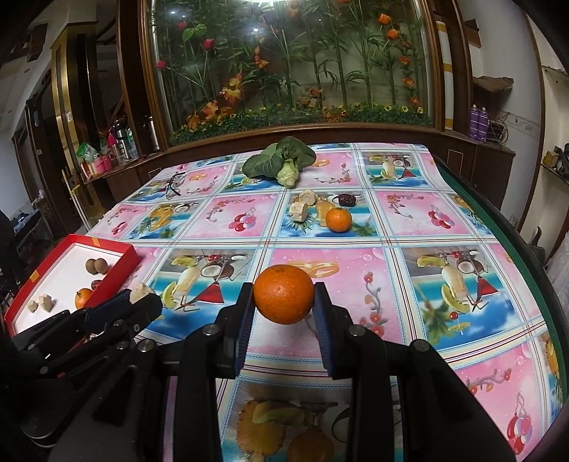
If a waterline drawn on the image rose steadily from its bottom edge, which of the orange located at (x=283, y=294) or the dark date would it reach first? the orange
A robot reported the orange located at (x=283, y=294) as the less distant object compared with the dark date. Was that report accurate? yes
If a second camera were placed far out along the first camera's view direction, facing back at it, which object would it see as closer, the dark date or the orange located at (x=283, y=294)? the dark date
